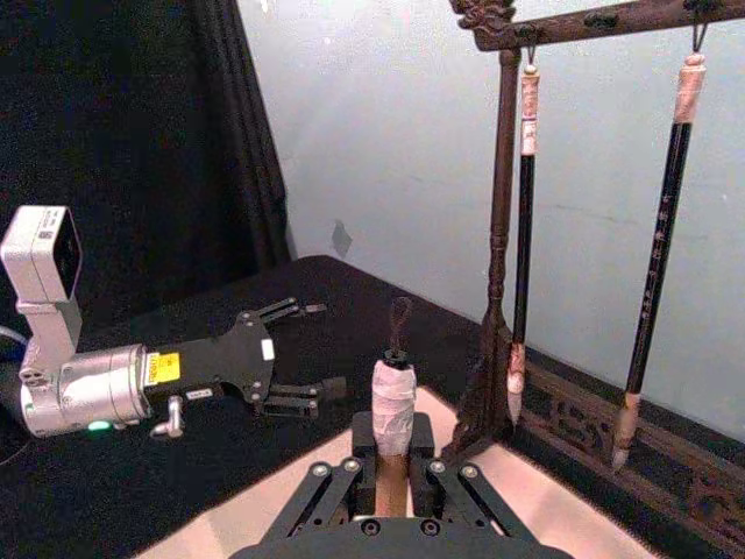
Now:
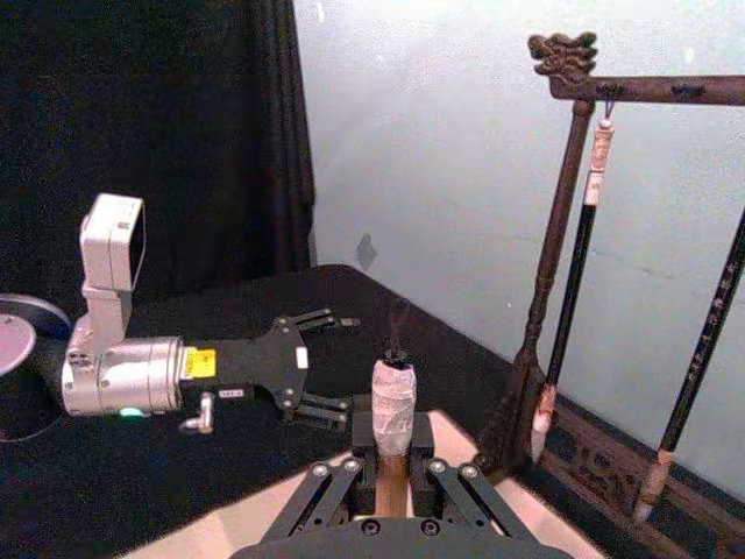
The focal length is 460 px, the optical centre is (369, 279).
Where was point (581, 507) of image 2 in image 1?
[567, 461]
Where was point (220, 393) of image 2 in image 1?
[188, 394]
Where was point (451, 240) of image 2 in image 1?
[419, 214]
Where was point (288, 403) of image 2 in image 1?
[256, 396]
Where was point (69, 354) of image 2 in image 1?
[22, 375]
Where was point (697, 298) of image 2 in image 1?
hidden
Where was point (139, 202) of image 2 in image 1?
[63, 209]
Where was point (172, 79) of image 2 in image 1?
[121, 88]
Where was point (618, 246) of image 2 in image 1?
[579, 197]
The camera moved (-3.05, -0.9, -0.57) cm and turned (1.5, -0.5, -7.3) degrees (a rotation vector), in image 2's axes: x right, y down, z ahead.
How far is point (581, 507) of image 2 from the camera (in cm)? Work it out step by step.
In image 1: (567, 461)
Lens distortion: small
Without the rotation = (567, 461) rotated by (-1.5, 0.5, 7.3) degrees = (548, 500)
Shift in x = 548 − 581 = -33 px
Pixels from centre = 548 − 369 = 179 px
Depth = (focal length × move right − pixels from centre × move ahead) / shift = (460 × (-3.05) − 179 × (-0.57)) / (-33) = (-1403 − (-102.03)) / (-33) = -1300.97 / (-33) = 39.4 cm
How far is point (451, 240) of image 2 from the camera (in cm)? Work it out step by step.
In image 1: (419, 214)
Lens distortion: small
Without the rotation = (419, 214) rotated by (-1.5, 0.5, 7.3) degrees = (430, 233)
Shift in x = 430 − 451 = -21 px
Pixels from centre = 430 − 369 = 61 px
Depth = (focal length × move right − pixels from centre × move ahead) / shift = (460 × (-3.05) − 61 × (-0.57)) / (-21) = (-1403 − (-34.77)) / (-21) = -1368.23 / (-21) = 65.2 cm
